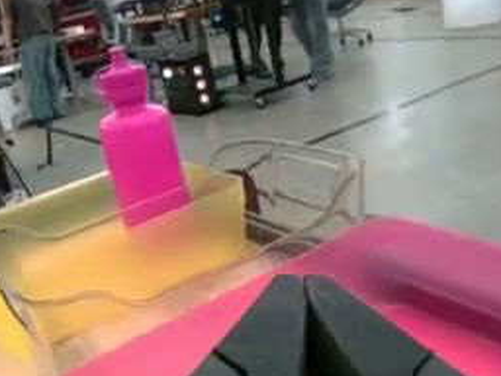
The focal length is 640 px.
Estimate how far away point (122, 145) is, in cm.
61.5
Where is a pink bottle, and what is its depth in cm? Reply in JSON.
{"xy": [137, 132], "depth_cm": 60.8}
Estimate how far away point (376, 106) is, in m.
4.443
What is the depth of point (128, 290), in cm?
54.8
